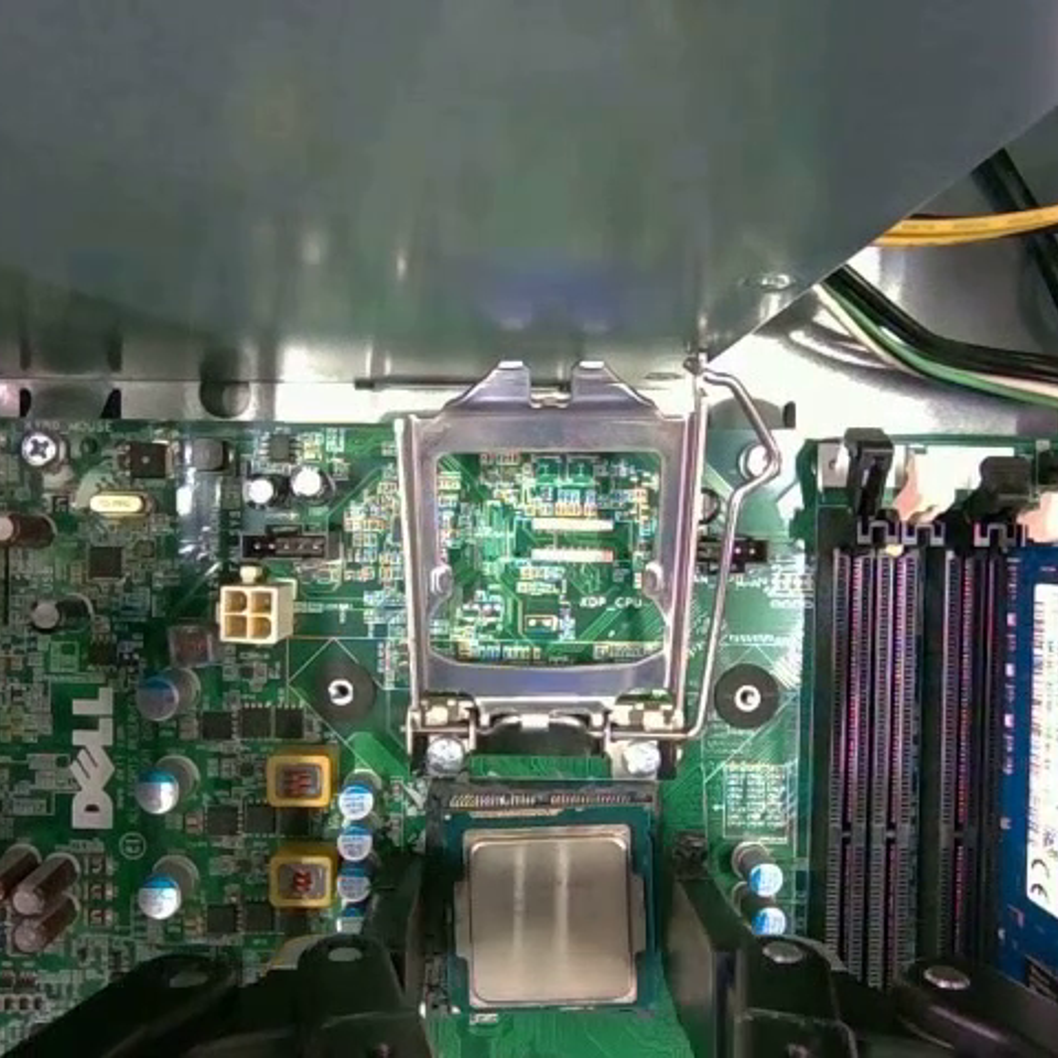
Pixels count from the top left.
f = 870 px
### What width must the gripper clear to close on the cpu, in cm?
approximately 3.3 centimeters

### Distance of the motherboard @ [122, 664] relative to the cpu @ [545, 913], in cm?
approximately 9.0 centimeters

